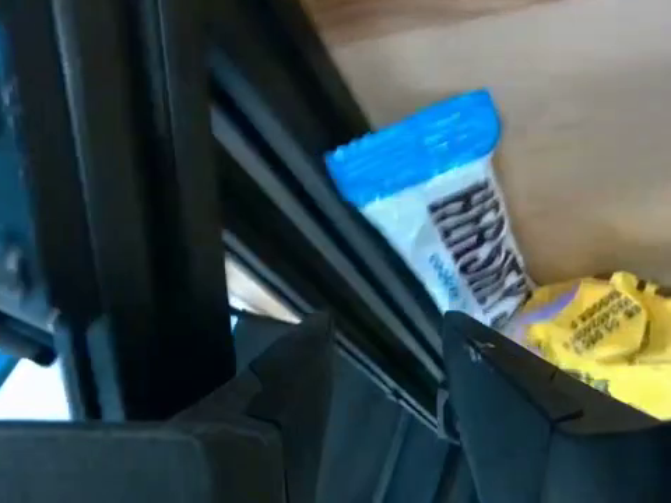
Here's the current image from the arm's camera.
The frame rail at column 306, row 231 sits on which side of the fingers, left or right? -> Left.
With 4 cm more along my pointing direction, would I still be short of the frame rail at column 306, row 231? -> No.
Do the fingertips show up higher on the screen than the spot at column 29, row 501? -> Yes.
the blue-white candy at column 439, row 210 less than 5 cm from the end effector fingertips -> Yes.
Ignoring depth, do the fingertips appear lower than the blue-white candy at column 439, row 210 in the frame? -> Yes.
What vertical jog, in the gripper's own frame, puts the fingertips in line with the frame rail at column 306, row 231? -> Up 2.0 cm.
